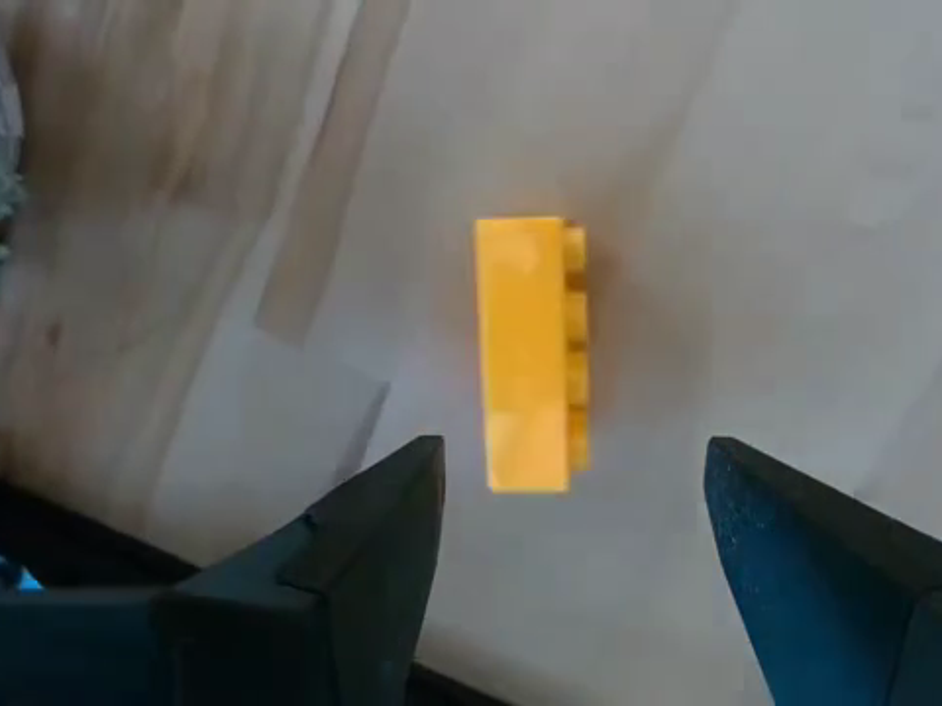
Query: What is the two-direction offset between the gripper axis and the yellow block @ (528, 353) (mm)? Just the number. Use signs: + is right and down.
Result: (-10, -6)
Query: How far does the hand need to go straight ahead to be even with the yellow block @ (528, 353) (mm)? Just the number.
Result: 44
